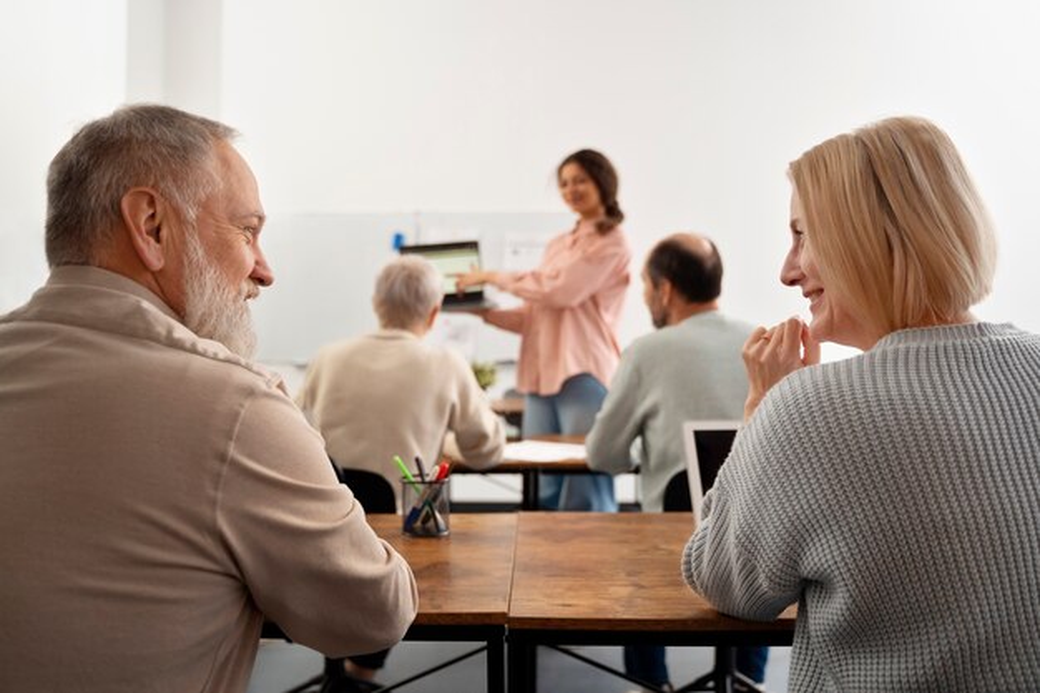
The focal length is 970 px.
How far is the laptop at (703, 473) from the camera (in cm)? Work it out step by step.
Edges: (740, 422), (696, 522)
Physical span ≈ 21.6 cm
Span in the image = √((740 − 696)² + (522 − 422)²) = 109 px
Depth = focal length × physical span ÷ span in the image = 970 × 21.6 ÷ 109 = 192.2 cm
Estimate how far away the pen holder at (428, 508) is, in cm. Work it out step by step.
Edges: (426, 480), (426, 537)
Physical span ≈ 11.0 cm
Span in the image = 537 − 480 = 57 px
Depth = focal length × physical span ÷ span in the image = 970 × 11.0 ÷ 57 = 187.2 cm
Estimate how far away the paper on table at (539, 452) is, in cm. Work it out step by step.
Edges: (503, 449), (586, 453)
Physical span ≈ 27.7 cm
Span in the image = √((586 − 503)² + (453 − 449)²) = 83 px
Depth = focal length × physical span ÷ span in the image = 970 × 27.7 ÷ 83 = 323.7 cm
